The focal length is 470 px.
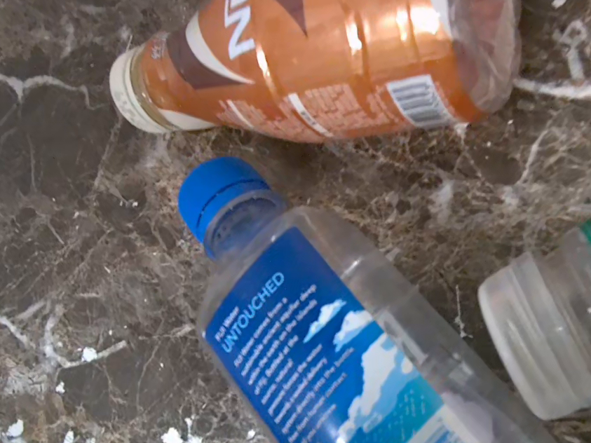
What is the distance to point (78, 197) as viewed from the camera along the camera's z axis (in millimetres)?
281

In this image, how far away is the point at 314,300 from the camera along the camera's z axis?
0.406 ft

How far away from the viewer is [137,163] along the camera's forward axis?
0.860ft

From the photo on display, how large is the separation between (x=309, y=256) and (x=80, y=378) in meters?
0.171

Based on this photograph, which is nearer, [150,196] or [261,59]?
[261,59]

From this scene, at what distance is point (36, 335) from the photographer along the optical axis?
276 mm

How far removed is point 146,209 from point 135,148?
0.031 metres

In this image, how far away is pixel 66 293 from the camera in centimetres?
27.0

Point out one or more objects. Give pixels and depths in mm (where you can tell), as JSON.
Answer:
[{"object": "brown-labelled bottle", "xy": [334, 35], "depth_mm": 134}, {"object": "blue-capped clear bottle", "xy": [384, 413]}]

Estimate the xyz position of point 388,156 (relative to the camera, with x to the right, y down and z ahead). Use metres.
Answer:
(0.037, -0.023, 0.184)

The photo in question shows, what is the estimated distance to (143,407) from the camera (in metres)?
0.226

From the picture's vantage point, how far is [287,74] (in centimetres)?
15.0

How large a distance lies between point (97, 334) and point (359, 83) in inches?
7.13

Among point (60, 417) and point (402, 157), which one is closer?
point (402, 157)

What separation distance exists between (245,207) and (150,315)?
97 millimetres

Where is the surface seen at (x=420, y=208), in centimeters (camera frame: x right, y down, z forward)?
(4.7, -0.5, 17.1)

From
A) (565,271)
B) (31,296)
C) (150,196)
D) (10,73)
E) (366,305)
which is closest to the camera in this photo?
(565,271)

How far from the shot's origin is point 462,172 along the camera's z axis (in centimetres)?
16.5
